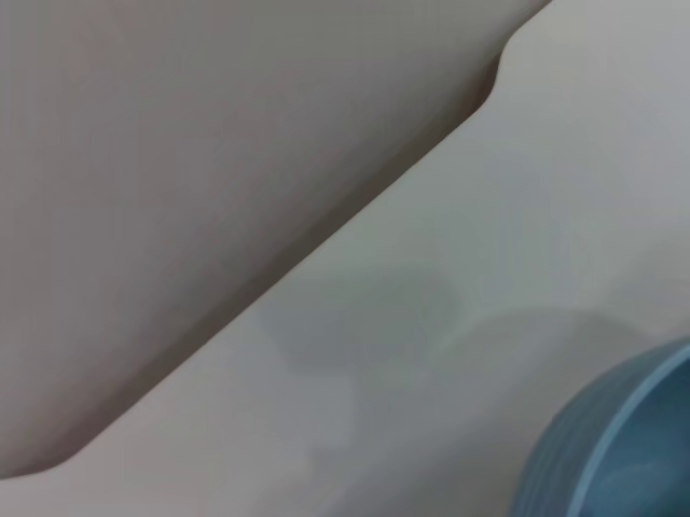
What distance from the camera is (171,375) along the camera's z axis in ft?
1.154

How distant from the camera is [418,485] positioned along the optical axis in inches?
12.19

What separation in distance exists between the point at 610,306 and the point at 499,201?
0.265 feet

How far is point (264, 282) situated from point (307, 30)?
0.171 metres

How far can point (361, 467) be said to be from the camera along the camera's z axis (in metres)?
0.317

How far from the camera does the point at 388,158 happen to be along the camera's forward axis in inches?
16.47

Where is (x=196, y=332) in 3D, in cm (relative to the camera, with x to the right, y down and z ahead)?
(-8.5, 4.3, 39.6)

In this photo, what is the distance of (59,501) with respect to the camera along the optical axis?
332mm

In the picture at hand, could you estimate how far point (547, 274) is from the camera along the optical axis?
345mm

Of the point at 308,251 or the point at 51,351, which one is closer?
the point at 51,351

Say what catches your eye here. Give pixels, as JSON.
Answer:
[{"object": "bowl", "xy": [616, 452]}]

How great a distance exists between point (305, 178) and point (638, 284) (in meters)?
0.183

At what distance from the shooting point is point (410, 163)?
0.439m

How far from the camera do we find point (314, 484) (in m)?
0.317

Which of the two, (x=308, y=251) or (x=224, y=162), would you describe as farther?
(x=308, y=251)

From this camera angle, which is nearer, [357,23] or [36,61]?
[36,61]

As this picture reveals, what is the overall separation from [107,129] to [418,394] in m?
0.189

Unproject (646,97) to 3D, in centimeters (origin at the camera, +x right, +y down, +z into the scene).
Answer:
(17.8, -9.5, 38.2)
